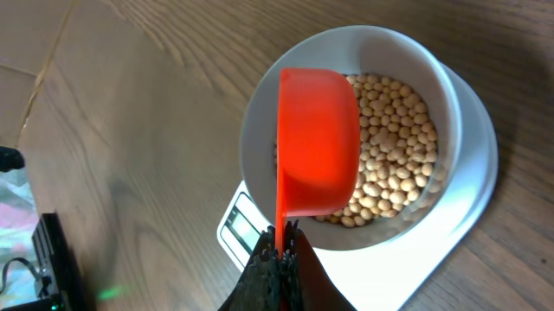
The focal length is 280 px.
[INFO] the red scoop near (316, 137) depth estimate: 9.5 cm.
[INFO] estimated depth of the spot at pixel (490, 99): 17.8 cm.
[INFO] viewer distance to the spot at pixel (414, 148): 15.7 cm.
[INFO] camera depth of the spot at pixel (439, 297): 17.8 cm.
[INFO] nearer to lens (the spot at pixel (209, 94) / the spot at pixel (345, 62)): The spot at pixel (345, 62).
